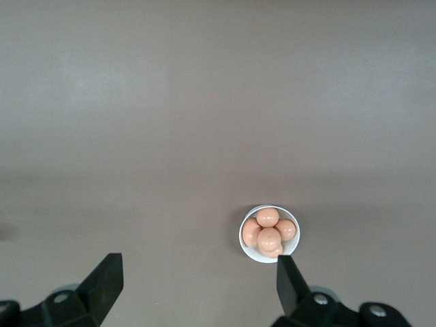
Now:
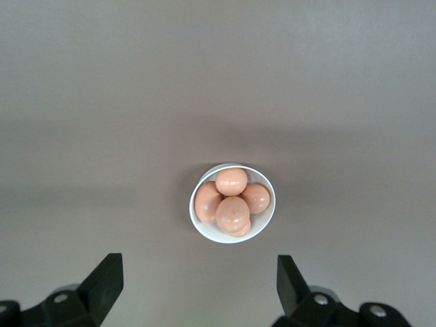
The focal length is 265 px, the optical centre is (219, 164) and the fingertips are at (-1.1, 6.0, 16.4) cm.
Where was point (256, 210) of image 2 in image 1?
[286, 238]
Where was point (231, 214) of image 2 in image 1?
[268, 239]
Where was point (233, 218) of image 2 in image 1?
[269, 241]
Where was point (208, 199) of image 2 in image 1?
[252, 229]
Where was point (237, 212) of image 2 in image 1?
[272, 237]
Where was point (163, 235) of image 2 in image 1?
[219, 258]
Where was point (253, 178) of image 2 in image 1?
[283, 215]
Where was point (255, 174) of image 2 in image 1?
[285, 212]
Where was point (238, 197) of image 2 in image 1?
[273, 228]
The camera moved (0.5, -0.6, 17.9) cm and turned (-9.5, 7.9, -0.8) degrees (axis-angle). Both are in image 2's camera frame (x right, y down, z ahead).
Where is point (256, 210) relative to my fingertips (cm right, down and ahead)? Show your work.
In image 1: (286, 238)
Lens distortion: small
Corrected for the turn = (286, 238) rotated by (9.5, -7.9, 0.8) degrees = (246, 192)
Parallax in y = 192 - 210 = -18 px
Pixels from centre = 192 - 164 = 28 px
Depth = (focal length × move down - pixels from centre × move ahead) / parallax = (265 × (-0.6) - 28 × 17.9) / (-18) = (-159 - 501.2) / (-18) = -660.2 / (-18) = 36.7 cm
Right of the camera = (x - centre x) × depth / focal length = (256 - 219) × 36.7 / 265 = 5.1 cm
Down from the camera = (y - centre y) × depth / focal length = (210 - 164) × 36.7 / 265 = 6.4 cm
From the fingertips = (right, down, depth) - fingertips = (5.1, 6.4, 36.7) - (-1.1, 6.0, 16.4) = (6.2, 0.4, 20.3) cm
Would closing now pinch that exact spot? no
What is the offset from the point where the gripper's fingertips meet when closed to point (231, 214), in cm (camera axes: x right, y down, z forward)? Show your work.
In image 1: (268, 239)
Lens distortion: small
Corrected for the turn = (268, 239) rotated by (9.5, -7.9, 0.8) degrees = (229, 193)
Parallax in y = 193 - 214 = -21 px
Pixels from centre = 193 - 164 = 29 px
Depth = (focal length × move down - pixels from centre × move ahead) / parallax = (265 × (-0.6) - 29 × 17.9) / (-21) = (-159 - 519.1) / (-21) = -678.1 / (-21) = 32.3 cm
Right of the camera = (x - centre x) × depth / focal length = (231 - 219) × 32.3 / 265 = 1.5 cm
Down from the camera = (y - centre y) × depth / focal length = (214 - 164) × 32.3 / 265 = 6.1 cm
From the fingertips = (right, down, depth) - fingertips = (1.5, 6.1, 32.3) - (-1.1, 6.0, 16.4) = (2.6, 0.1, 15.9) cm
Would closing now pinch that exact spot? no
